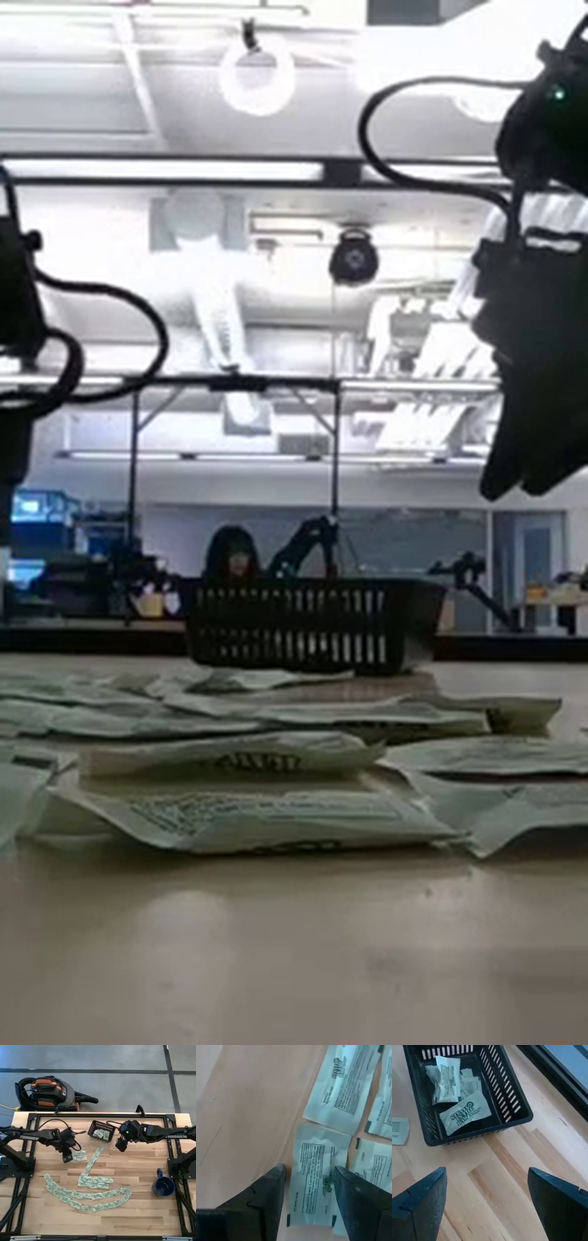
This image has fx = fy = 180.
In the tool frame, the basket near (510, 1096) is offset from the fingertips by 3.3 cm right, 3.3 cm up and 11.9 cm forward.
